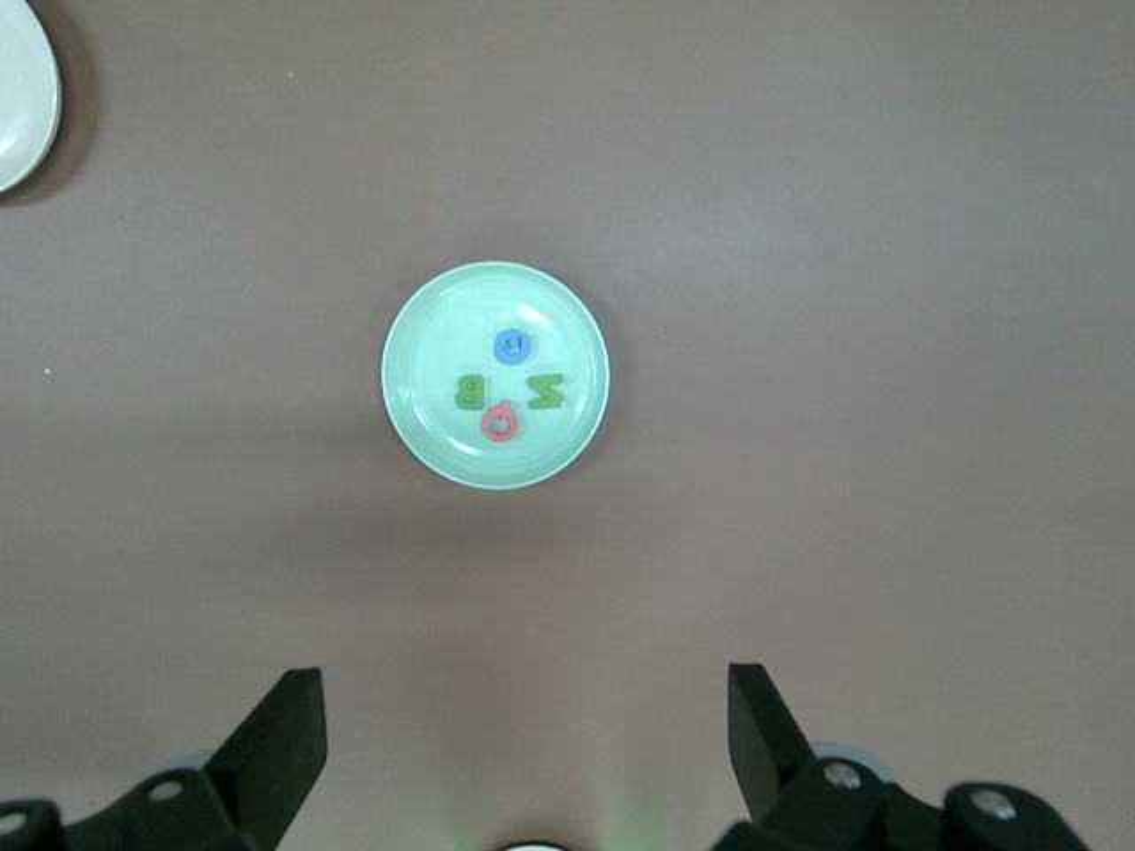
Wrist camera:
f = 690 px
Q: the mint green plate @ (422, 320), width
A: 19.9 cm
